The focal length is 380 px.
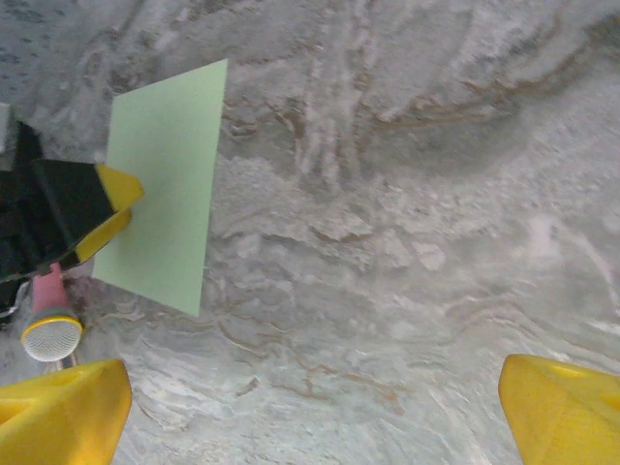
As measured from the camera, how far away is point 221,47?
29.0 cm

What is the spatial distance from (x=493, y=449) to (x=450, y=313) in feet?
0.183

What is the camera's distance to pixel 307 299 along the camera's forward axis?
0.719 feet

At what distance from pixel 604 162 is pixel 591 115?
19mm

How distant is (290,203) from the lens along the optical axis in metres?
0.233

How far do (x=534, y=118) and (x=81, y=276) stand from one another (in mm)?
455

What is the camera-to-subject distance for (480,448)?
15.6 centimetres

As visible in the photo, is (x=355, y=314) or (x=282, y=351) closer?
(x=355, y=314)

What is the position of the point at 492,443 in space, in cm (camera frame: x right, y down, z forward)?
(7.4, 8.6, 15.3)

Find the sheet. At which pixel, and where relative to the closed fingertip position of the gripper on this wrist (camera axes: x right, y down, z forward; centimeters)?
(160,184), offset (-13.4, -7.8, 23.8)

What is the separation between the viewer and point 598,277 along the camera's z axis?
13.6 cm

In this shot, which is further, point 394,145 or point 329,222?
point 329,222

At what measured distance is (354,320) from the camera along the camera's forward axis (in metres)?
0.198

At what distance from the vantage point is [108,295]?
14.97 inches

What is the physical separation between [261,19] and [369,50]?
4.03 inches

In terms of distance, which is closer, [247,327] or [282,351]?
[282,351]

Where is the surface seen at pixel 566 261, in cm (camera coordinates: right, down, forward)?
(9.7, 1.1, 14.2)

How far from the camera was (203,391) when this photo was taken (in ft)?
0.895
